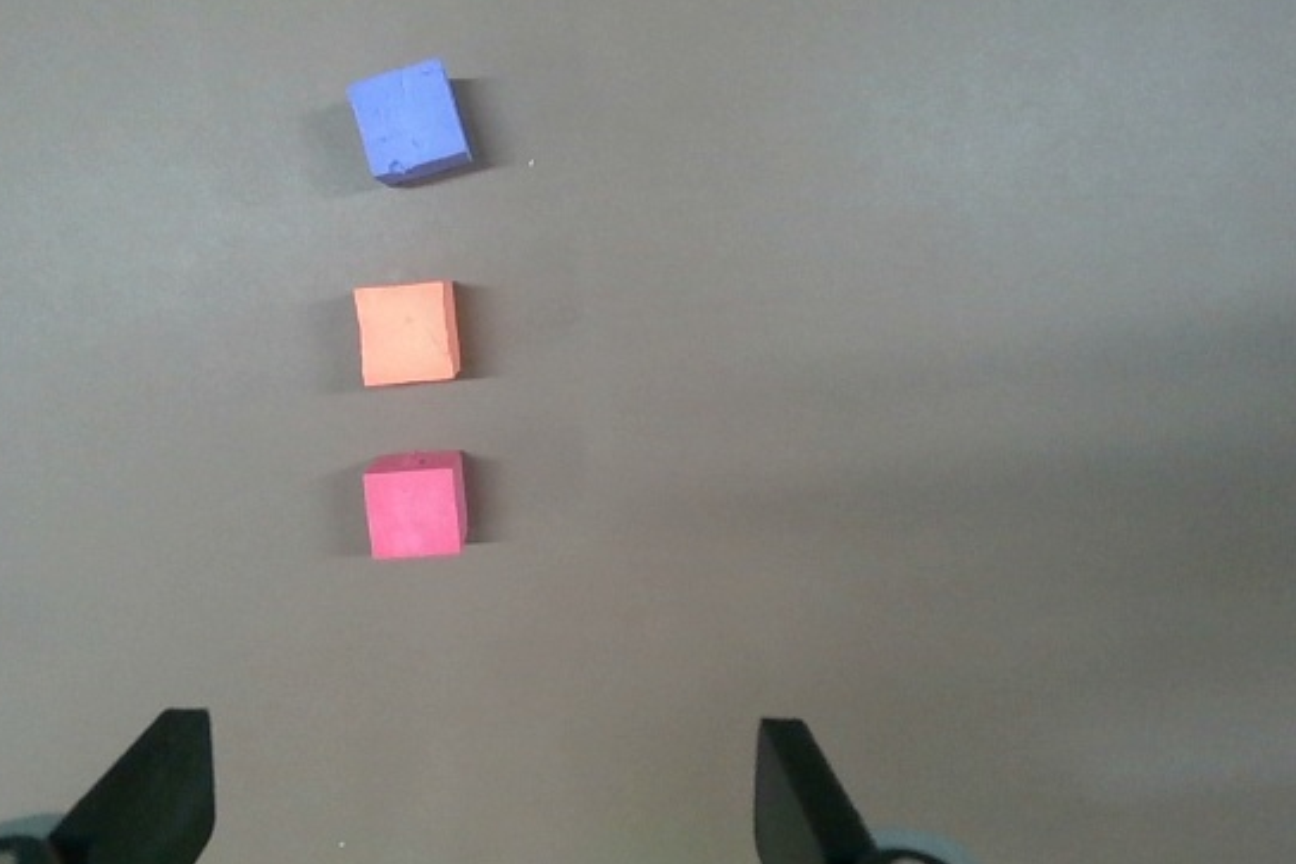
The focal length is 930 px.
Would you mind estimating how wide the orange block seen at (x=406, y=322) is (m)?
0.061 meters.
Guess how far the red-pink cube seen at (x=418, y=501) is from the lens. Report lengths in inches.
24.0 inches.
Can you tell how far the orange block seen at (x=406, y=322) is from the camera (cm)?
59.1 centimeters.
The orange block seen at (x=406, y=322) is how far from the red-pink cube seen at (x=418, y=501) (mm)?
118 millimeters.
